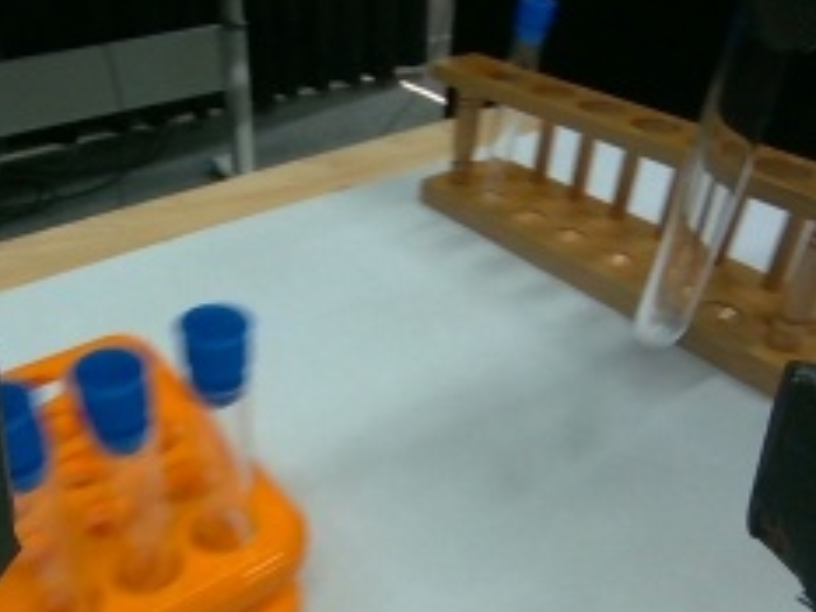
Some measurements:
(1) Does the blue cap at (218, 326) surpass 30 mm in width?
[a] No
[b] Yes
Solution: a
